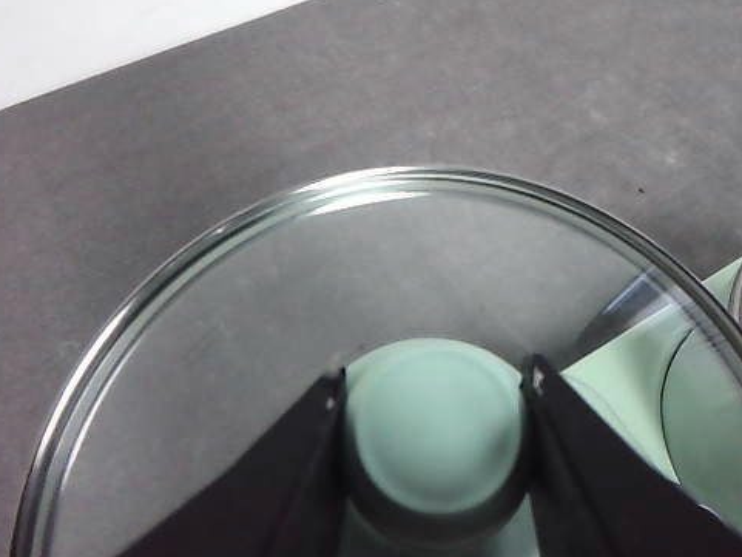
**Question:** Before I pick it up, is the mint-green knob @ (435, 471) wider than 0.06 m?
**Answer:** nope

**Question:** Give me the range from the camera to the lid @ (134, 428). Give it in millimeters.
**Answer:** 140 mm

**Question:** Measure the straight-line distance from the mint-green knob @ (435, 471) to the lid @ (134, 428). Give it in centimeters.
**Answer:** 7.3 cm

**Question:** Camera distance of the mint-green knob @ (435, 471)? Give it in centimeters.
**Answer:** 10.0 cm

